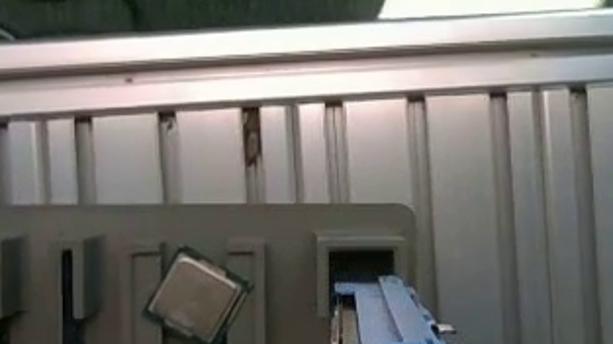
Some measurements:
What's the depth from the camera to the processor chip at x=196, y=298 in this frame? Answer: 0.352 meters.
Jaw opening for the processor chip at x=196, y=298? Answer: 0.035 meters.
